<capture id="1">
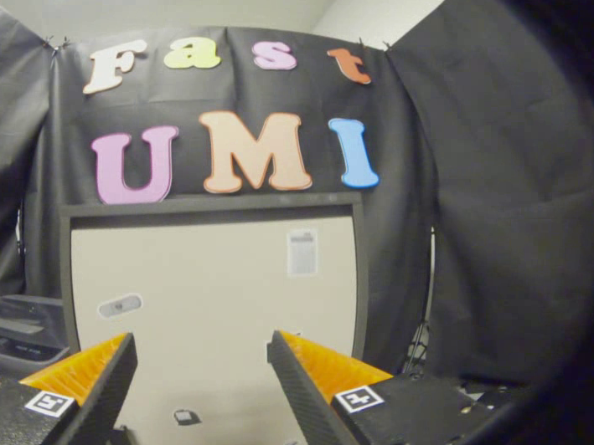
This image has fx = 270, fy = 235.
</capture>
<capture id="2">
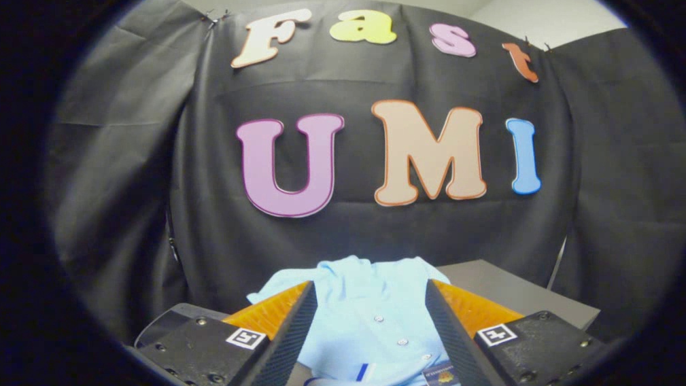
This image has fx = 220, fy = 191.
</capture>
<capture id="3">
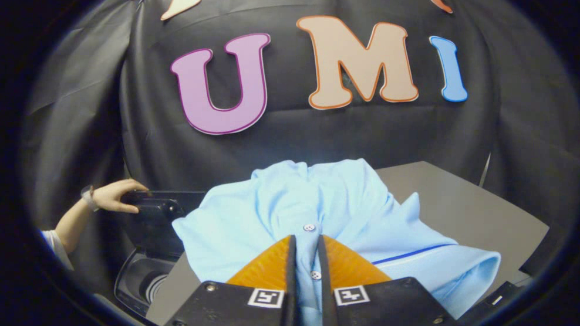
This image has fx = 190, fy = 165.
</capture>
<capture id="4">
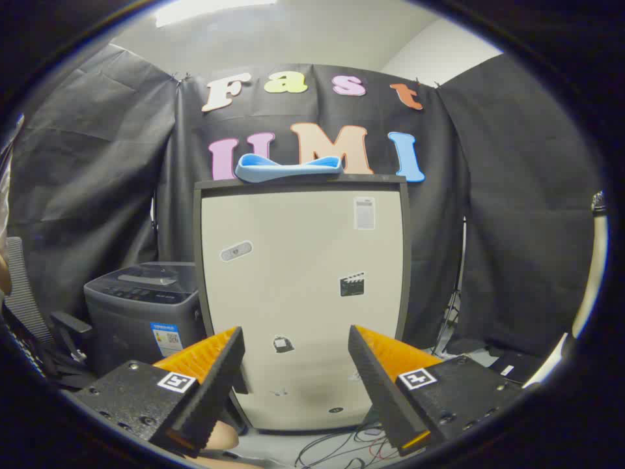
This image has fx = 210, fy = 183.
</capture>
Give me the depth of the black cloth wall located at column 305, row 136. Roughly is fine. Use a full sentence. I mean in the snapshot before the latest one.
The distance between the lens and the black cloth wall located at column 305, row 136 is 483 mm.
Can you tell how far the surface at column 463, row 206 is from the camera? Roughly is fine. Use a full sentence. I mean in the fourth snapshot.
The range from the camera to the surface at column 463, row 206 is 841 mm.
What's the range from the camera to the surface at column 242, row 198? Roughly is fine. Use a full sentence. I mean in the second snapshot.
The depth at the surface at column 242, row 198 is 564 mm.
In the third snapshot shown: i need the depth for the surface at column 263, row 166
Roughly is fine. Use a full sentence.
Looking through the camera, the surface at column 263, row 166 is about 517 mm away.
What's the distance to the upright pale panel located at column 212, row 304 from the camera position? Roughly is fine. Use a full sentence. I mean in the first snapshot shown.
The depth of the upright pale panel located at column 212, row 304 is 271 mm.
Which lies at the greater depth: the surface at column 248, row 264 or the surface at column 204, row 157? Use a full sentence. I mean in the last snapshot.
Of the surface at column 248, row 264 and the surface at column 204, row 157, the one farther from the camera is the surface at column 204, row 157.
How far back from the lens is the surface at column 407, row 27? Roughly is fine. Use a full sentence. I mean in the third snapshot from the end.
The surface at column 407, row 27 has a depth from the camera of 514 mm.
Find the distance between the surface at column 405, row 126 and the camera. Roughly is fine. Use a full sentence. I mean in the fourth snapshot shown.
Seen from the camera, the surface at column 405, row 126 lies at a depth of 857 mm.
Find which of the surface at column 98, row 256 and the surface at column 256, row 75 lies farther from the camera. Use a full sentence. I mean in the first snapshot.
Between the surface at column 98, row 256 and the surface at column 256, row 75, the more distant from the lens is the surface at column 256, row 75.
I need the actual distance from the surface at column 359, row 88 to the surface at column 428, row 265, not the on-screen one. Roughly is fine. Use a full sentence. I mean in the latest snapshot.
Between the surface at column 359, row 88 and the surface at column 428, row 265, the distance is 1055 mm.
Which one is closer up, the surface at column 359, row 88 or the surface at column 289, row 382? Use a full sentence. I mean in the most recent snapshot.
Of the surface at column 359, row 88 and the surface at column 289, row 382, the lower depth value goes to the surface at column 289, row 382.
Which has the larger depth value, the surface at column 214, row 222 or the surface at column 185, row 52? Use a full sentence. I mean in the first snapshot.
When the surface at column 214, row 222 and the surface at column 185, row 52 are compared by camera distance, the farther is the surface at column 185, row 52.
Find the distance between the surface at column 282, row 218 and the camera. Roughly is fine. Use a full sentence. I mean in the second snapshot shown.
The z-distance from the camera to the surface at column 282, row 218 is 561 mm.
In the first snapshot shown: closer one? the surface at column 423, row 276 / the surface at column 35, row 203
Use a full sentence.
Looking at the surface at column 423, row 276 and the surface at column 35, row 203, the camera sits closer to the surface at column 35, row 203.
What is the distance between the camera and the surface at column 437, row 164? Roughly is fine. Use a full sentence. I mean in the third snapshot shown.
The distance between the camera and the surface at column 437, row 164 comes out to 501 mm.
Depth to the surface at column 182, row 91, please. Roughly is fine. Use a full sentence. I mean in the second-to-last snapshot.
In camera coordinates, the surface at column 182, row 91 has a depth of 440 mm.
